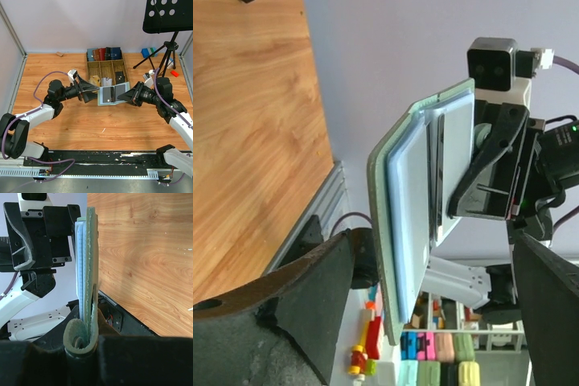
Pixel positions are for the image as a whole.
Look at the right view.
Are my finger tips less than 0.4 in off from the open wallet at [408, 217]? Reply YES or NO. NO
